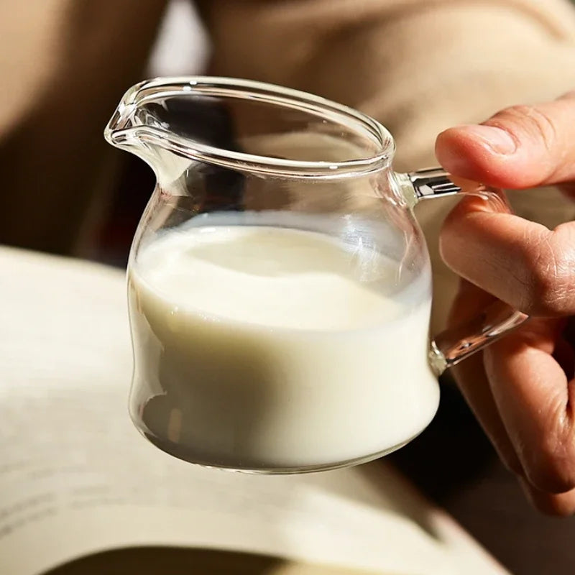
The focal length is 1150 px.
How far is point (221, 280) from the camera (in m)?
0.257
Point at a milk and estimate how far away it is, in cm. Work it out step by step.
Location: (277, 348)
Edge pixels: (131, 324), (433, 376)
Apparent size = √((433 - 131)² + (376 - 324)²) = 306 px
Real size ≈ 6.8 cm
Distance = focal length × real size / apparent size = 1150 × 6.8 / 306 = 25.6 cm
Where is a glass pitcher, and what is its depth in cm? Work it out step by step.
Location: (280, 281)
Edge pixels: (205, 77), (343, 465)
Apparent size = √((343 - 205)² + (465 - 77)²) = 412 px
Real size ≈ 9.3 cm
Distance = focal length × real size / apparent size = 1150 × 9.3 / 412 = 26.0 cm
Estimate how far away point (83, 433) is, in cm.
34.4
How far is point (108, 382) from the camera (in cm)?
37.6
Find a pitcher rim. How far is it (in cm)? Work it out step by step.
Location: (246, 159)
Edge pixels: (117, 108), (393, 146)
Apparent size = √((393 - 117)² + (146 - 108)²) = 279 px
Real size ≈ 6.3 cm
Distance = focal length × real size / apparent size = 1150 × 6.3 / 279 = 26.0 cm
